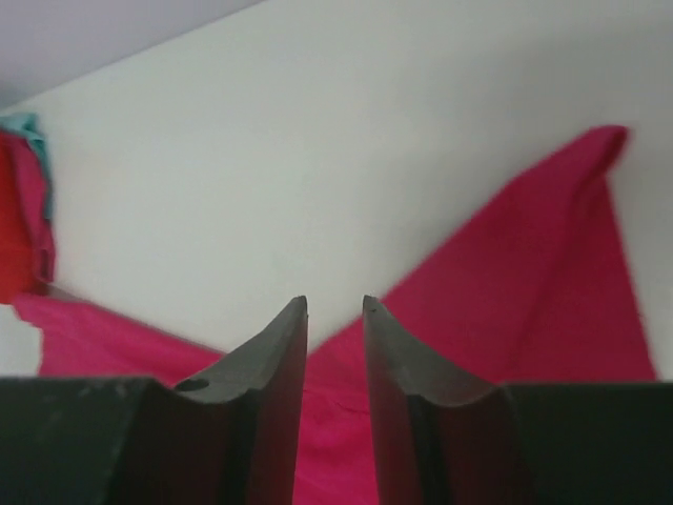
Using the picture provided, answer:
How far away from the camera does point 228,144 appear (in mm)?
294

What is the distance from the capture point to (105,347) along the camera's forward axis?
414 millimetres

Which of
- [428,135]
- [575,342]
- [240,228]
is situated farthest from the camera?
[240,228]

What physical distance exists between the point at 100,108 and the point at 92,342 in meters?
0.238

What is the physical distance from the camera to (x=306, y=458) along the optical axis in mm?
267

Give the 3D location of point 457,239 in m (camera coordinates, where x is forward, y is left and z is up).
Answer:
(0.203, -0.059, 0.009)

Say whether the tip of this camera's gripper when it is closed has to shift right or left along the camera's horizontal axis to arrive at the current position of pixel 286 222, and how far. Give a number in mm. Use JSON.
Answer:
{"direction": "left", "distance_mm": 32}

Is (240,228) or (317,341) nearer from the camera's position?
(317,341)

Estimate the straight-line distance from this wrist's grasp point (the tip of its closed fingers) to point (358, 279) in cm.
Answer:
9.3

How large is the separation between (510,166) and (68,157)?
44.9 cm

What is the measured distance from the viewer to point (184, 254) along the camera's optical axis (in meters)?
0.333

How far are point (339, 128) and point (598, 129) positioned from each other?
132 millimetres

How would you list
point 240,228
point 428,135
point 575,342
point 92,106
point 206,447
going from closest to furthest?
point 206,447
point 575,342
point 428,135
point 240,228
point 92,106

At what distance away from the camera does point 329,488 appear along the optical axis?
0.850ft

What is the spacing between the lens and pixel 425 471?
57 mm

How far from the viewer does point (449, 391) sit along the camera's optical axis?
6.9 cm

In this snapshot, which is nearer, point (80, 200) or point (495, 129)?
point (495, 129)

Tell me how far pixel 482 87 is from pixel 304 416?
21.7 cm

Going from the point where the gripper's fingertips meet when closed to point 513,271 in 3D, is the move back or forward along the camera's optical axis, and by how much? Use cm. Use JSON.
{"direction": "forward", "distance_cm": 3.8}

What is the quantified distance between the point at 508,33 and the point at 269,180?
6.31 inches

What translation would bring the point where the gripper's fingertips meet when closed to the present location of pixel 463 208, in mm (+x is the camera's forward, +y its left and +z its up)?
(54, -64, 42)

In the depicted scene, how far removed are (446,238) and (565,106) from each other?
7.8 centimetres

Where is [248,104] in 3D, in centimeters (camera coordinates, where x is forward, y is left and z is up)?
(28.0, 6.1, 10.5)

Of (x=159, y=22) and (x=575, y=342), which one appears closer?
(x=575, y=342)

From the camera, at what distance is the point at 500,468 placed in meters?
0.034

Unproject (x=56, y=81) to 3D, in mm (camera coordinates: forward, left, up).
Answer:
(431, 298, 187)

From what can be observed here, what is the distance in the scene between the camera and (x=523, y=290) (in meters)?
0.186
